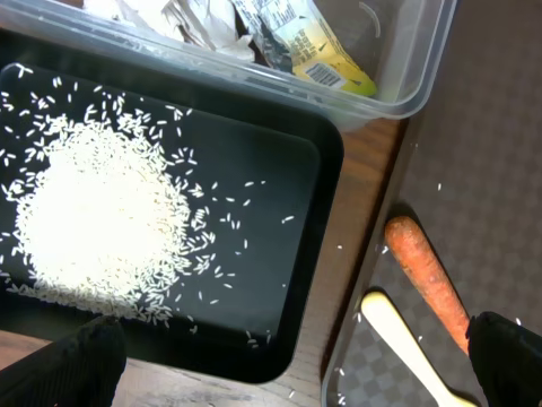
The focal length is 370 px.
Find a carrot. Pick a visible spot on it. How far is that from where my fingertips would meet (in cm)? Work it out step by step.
Where the fingertips would meet: at (290, 333), depth ≈ 9.5 cm
Carrot: at (405, 236), depth ≈ 27.0 cm
Ahead = object depth - fingertip depth = 27.0 - 9.5 = 17.5 cm
Right of the fingertips ≈ 8.3 cm
Down from the fingertips ≈ -1.0 cm
Straight-line distance = sqrt(ahead^2 + right^2 + down^2) = sqrt(17.5^2 + 8.3^2 + (-1.0)^2) = 19.4 cm
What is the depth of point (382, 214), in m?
0.292
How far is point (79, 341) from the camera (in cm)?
8.0
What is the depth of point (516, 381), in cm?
7.3
